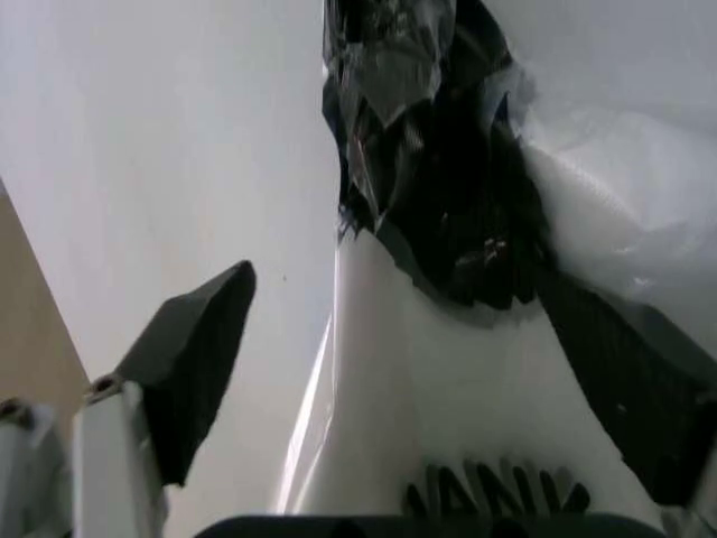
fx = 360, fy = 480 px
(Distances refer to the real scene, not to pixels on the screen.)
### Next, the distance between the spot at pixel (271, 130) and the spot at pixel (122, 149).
20.7 cm

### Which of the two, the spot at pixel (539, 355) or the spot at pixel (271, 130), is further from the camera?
the spot at pixel (271, 130)

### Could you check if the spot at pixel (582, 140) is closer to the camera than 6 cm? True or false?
false

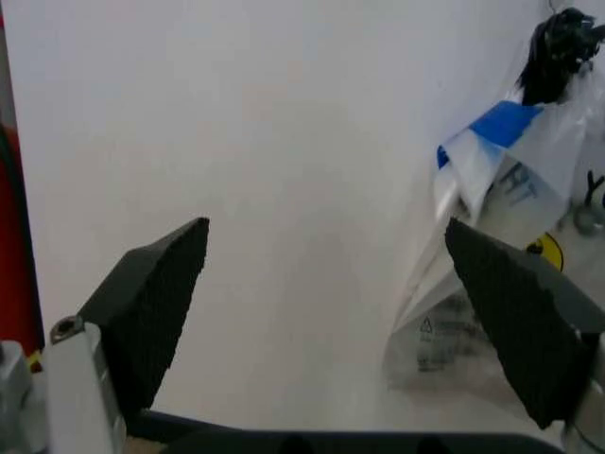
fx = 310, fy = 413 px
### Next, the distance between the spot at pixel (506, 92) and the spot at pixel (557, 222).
15.0 cm

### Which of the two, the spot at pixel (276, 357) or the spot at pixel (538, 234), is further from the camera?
the spot at pixel (276, 357)

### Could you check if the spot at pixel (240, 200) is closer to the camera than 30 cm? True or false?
false

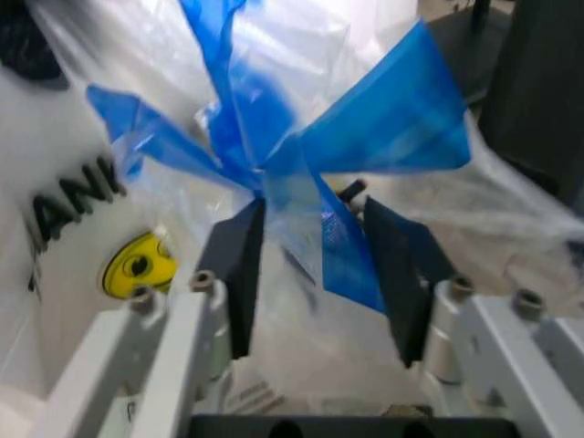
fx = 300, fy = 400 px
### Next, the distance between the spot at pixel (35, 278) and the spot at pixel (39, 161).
6.5 cm

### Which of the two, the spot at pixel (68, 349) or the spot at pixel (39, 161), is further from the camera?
the spot at pixel (68, 349)

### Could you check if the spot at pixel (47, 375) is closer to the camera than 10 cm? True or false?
false

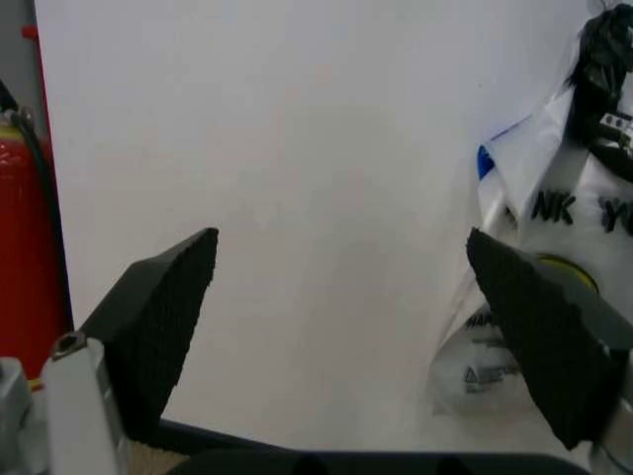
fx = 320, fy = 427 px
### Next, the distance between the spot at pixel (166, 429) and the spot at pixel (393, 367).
43.4 cm

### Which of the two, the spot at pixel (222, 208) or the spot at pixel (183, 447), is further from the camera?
the spot at pixel (183, 447)

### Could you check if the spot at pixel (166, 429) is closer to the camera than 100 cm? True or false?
true

